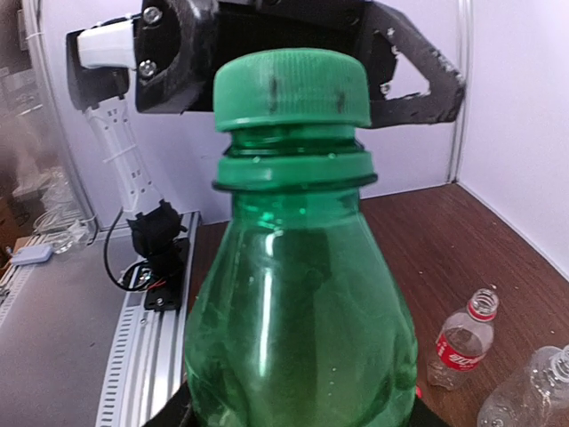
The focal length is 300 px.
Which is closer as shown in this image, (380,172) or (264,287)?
(264,287)

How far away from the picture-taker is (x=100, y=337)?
0.41 meters

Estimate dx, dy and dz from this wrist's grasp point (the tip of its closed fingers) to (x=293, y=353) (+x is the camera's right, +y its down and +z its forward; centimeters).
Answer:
(-0.1, -3.0, -4.5)

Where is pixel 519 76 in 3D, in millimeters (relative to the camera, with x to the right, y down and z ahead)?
(505, -295, 479)

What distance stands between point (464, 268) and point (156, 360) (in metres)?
0.54

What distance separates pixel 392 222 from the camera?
24.83 inches

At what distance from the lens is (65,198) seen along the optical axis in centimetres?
77.6

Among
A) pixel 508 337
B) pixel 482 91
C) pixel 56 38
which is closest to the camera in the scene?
pixel 508 337

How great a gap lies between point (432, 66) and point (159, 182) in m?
0.69

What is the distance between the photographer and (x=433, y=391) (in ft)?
1.01

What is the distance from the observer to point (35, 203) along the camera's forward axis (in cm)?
94.4

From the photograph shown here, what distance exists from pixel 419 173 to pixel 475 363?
2.002 ft

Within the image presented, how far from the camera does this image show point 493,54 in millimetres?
533

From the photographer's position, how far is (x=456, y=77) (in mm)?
81

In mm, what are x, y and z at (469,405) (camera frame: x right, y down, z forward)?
(229, 244, 278)

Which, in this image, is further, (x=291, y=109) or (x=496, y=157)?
(x=496, y=157)

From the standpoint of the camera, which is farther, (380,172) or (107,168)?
(380,172)

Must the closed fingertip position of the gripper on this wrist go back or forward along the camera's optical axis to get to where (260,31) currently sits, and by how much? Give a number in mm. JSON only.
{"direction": "forward", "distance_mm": 29}

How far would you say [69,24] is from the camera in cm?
43.4

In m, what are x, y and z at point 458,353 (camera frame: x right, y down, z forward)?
(0.178, 0.149, 0.259)

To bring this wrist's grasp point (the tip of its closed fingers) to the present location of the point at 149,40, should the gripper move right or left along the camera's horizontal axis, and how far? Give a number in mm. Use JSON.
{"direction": "left", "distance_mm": 57}

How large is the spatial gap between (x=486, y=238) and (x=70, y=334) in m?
0.84

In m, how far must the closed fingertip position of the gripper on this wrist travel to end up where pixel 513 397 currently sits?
0.28

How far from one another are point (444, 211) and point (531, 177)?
226 mm

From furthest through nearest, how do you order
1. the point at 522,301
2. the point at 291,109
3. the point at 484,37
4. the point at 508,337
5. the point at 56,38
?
1. the point at 484,37
2. the point at 56,38
3. the point at 522,301
4. the point at 508,337
5. the point at 291,109

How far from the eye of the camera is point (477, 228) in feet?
1.90

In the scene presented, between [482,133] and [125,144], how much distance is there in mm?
790
